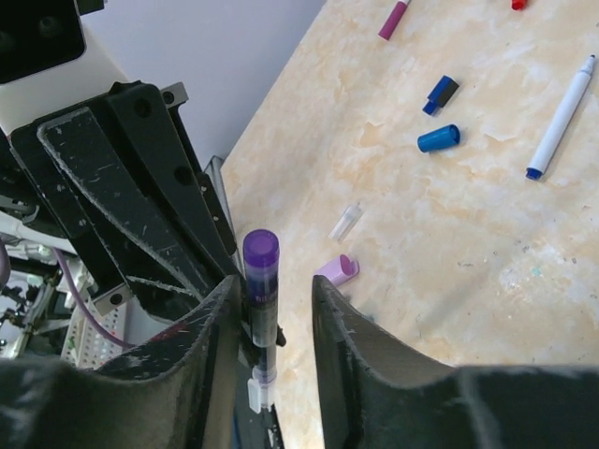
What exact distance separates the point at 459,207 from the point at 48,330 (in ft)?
10.325

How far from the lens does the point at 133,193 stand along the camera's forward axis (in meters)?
0.161

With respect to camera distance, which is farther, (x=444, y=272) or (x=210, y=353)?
(x=444, y=272)

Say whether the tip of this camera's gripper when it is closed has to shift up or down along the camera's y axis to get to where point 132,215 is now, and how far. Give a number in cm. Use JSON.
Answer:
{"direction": "up", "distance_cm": 2.5}

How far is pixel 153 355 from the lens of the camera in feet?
0.245

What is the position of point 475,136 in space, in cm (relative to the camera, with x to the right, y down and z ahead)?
(13.5, -6.8, 31.4)

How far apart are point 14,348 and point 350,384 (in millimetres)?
3160

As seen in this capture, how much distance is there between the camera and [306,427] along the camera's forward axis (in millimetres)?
349

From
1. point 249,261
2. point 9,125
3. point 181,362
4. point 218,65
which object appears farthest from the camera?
point 218,65

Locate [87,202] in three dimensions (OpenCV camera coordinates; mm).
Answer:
(-91, -9, 170)

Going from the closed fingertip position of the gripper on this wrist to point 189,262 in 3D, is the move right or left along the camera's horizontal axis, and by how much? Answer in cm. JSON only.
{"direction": "left", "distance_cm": 3.5}

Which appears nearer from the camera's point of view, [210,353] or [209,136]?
[210,353]

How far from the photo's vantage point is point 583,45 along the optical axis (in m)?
0.270

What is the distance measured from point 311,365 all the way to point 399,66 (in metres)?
0.312

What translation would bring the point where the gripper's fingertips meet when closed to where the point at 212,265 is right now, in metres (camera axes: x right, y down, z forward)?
(-0.026, -0.005, 0.011)

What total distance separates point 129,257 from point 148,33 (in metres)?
0.589

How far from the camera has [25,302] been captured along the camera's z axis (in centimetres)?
283.6

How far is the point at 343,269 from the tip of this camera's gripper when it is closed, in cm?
21.5

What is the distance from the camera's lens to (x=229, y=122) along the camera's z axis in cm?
77.1

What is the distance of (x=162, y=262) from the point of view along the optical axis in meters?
0.156

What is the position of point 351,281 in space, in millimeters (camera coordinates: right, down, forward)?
(47, 51, 368)

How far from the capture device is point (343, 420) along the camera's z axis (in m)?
0.065

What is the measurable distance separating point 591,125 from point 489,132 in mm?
68

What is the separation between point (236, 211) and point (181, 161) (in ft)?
1.514

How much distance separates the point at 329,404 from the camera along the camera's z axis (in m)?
0.084

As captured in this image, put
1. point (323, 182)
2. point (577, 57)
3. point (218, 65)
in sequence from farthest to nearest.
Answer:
point (218, 65)
point (323, 182)
point (577, 57)
